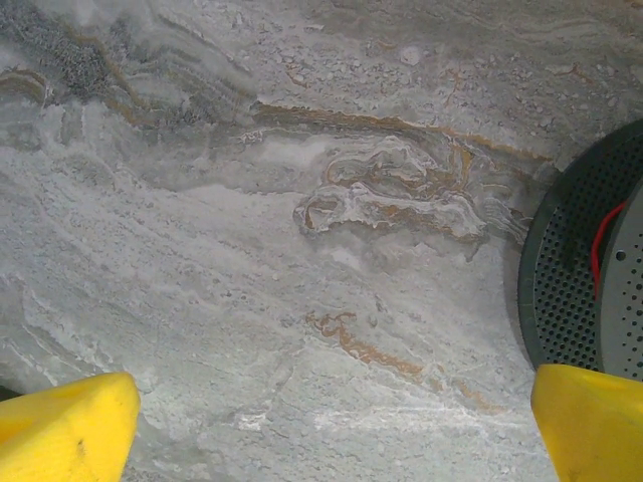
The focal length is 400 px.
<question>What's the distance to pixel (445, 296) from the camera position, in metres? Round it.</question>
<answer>0.22 metres</answer>
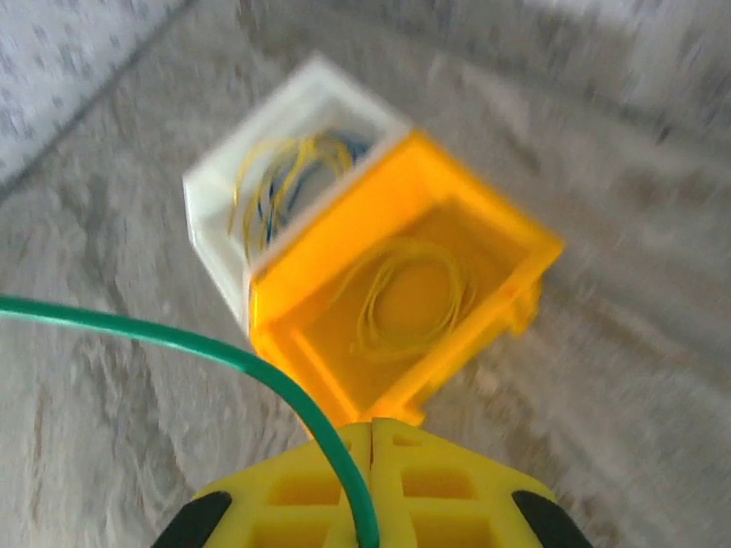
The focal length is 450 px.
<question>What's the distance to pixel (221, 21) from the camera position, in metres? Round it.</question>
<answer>0.56 metres</answer>
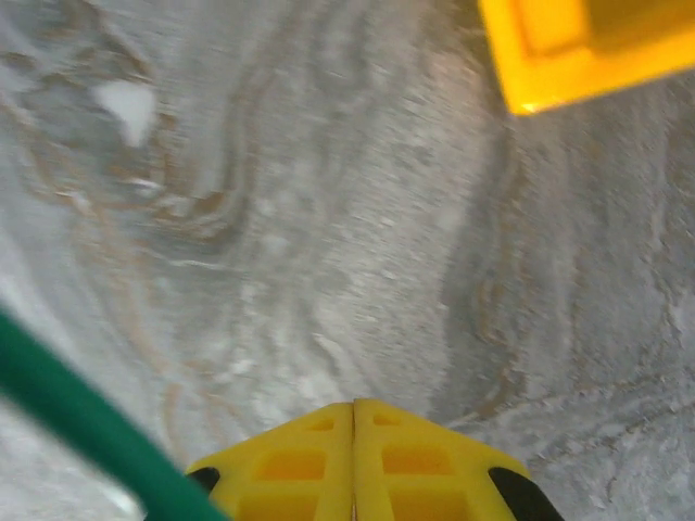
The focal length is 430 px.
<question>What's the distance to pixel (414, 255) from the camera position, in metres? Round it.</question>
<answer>0.18 metres</answer>
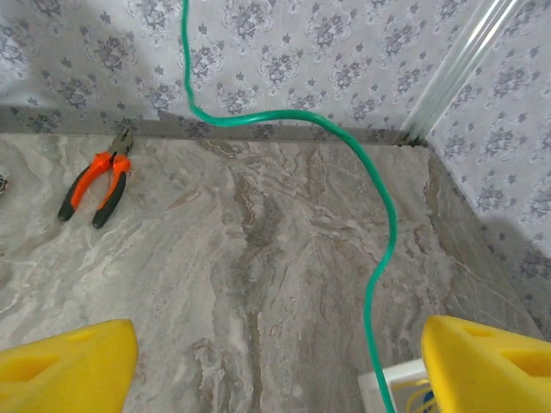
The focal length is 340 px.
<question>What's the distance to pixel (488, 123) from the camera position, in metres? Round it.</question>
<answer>0.52 metres</answer>
